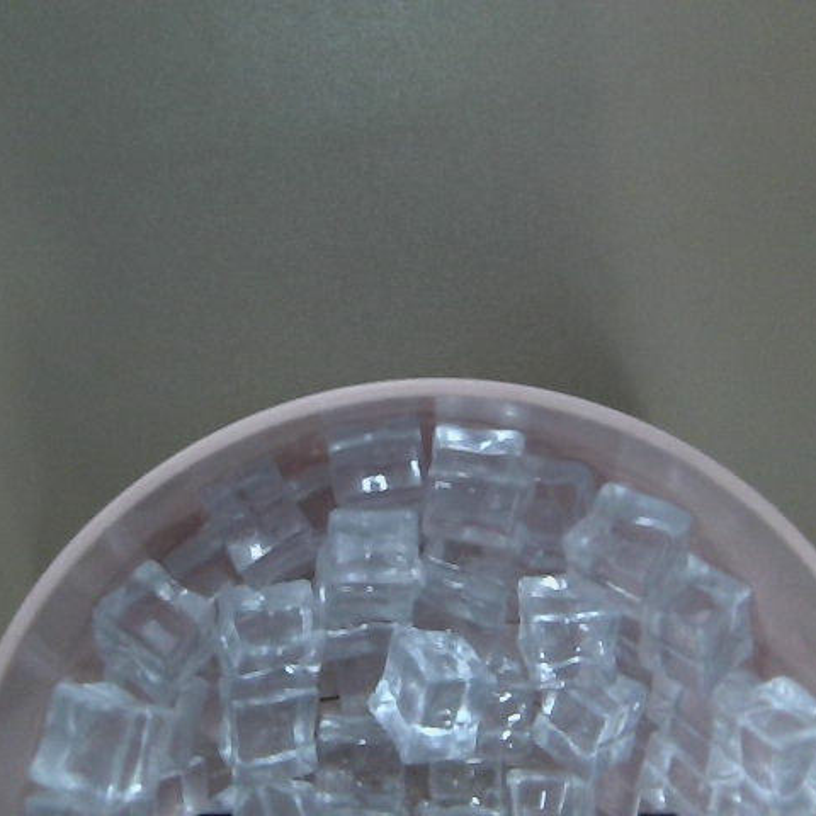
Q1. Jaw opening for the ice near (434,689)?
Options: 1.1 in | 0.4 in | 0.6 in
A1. 1.1 in

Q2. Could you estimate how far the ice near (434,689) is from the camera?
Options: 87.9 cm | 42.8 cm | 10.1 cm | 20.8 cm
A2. 20.8 cm

